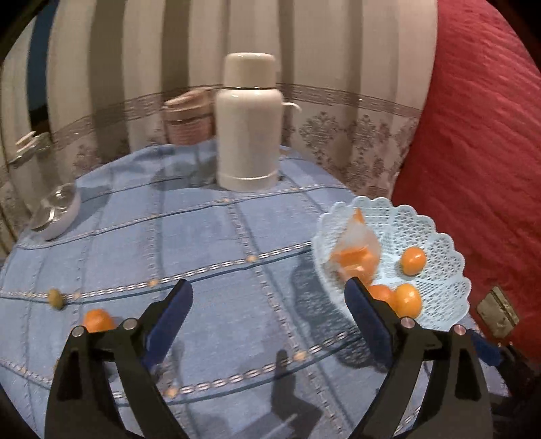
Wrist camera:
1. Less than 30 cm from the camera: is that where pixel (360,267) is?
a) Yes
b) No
a
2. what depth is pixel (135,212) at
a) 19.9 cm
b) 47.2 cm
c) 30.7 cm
c
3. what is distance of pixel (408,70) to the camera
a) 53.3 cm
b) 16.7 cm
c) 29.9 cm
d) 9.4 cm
a
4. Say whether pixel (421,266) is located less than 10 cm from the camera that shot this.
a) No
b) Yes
a
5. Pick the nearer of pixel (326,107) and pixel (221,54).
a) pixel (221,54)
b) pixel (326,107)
a
